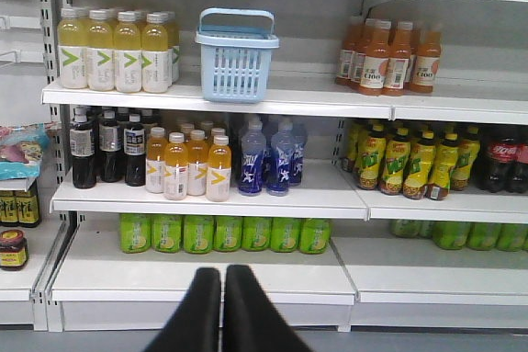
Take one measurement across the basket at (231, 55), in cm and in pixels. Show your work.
Real size ≈ 16.5 cm
Edge pixels: (201, 54), (271, 57)
Size in pixels = √((271 − 201)² + (57 − 54)²) = 70 px
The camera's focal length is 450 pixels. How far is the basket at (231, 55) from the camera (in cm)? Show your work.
Distance = focal length × real size ÷ size in pixels = 450 × 16.5 ÷ 70 = 106.1 cm
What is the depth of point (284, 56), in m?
1.459
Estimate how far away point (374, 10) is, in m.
1.427
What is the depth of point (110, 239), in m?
1.523
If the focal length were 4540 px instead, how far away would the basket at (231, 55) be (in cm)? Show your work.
Distance = focal length × real size ÷ size in pixels = 4540 × 16.5 ÷ 70 = 1070.1 cm
